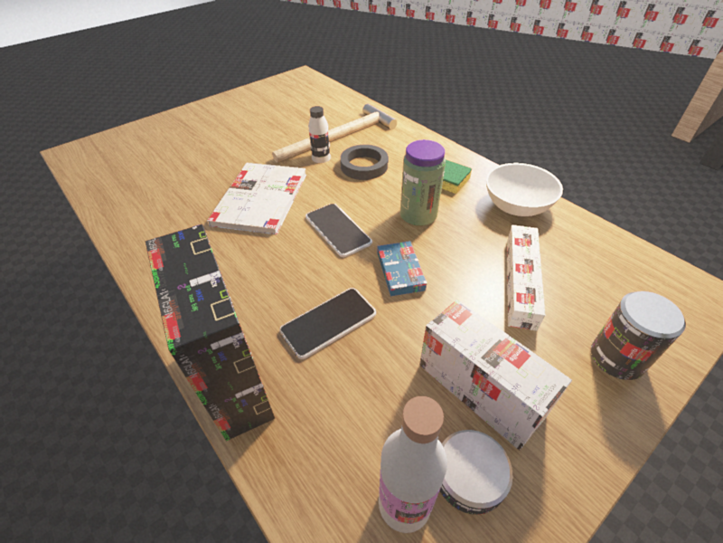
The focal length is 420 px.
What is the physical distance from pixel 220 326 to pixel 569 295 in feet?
1.827

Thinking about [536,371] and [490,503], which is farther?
[536,371]

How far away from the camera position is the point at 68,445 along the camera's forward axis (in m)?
1.249

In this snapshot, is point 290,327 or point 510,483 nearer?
point 510,483

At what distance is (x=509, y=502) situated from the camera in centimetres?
48.3

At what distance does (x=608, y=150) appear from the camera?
2.301m

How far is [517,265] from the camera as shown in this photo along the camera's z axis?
0.683 m

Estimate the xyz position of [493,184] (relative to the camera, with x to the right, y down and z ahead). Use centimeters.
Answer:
(27.0, -17.8, 86.2)

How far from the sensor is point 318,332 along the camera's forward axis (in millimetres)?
638

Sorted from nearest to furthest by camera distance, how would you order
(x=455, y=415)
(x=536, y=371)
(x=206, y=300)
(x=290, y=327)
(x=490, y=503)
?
(x=206, y=300) < (x=490, y=503) < (x=536, y=371) < (x=455, y=415) < (x=290, y=327)

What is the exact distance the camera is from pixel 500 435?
536 millimetres

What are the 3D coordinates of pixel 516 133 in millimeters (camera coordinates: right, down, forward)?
(896, -797, 2441)

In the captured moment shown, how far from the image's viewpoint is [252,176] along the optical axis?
35.82 inches

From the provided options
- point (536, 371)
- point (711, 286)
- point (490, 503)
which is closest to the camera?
point (490, 503)

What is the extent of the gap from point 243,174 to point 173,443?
0.848m

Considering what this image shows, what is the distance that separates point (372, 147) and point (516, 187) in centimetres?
32.9

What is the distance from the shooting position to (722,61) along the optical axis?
2.071m

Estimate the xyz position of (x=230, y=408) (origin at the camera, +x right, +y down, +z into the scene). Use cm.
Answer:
(-15.2, 15.9, 49.1)

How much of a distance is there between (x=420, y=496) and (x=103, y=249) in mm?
714

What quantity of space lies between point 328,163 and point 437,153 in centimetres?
32.6

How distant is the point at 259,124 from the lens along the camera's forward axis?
109.7 cm

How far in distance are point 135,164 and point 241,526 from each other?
94.2cm
